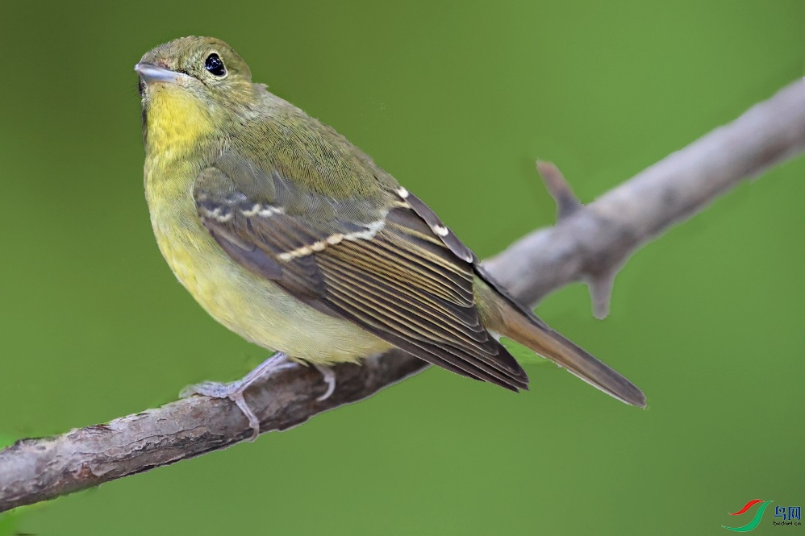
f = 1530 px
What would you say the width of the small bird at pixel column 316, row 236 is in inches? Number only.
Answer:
2.1
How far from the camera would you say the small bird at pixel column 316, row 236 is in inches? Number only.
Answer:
11.5
